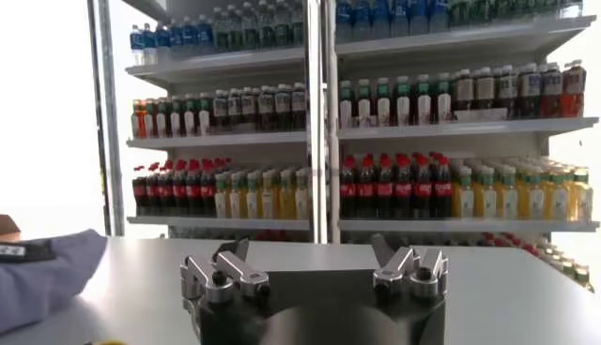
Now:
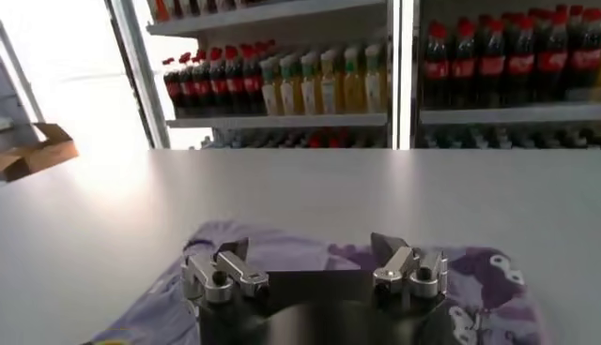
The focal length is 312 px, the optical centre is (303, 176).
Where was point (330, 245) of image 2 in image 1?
hidden
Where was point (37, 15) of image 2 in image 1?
[26, 118]
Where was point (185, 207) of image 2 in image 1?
[134, 281]
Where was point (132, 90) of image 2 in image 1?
[102, 188]
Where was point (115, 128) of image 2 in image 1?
[71, 222]
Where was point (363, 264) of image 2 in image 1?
hidden
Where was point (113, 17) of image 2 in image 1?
[101, 131]
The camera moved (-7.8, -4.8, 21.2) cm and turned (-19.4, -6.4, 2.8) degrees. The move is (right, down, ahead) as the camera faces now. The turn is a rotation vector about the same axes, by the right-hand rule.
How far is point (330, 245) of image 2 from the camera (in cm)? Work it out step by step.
Match in image 1: hidden, so can't triangulate
Depth ≈ 34.7 cm
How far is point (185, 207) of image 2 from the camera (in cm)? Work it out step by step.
Match in image 1: (134, 281)
Lens distortion: small
With the camera's turn undone = (134, 281) rotated by (19.4, 6.4, -2.8) degrees = (187, 176)
Shift in y = 176 − 207 = -31 px
Pixels from centre = 176 − 176 = 0 px
Depth = (focal length × move down − pixels from centre × move ahead) ÷ shift = (312 × (-4.8) − 0 × 21.2) ÷ (-31) = (-1497.6 − 0) ÷ (-31) = -1497.6 ÷ (-31) = 48.3 cm
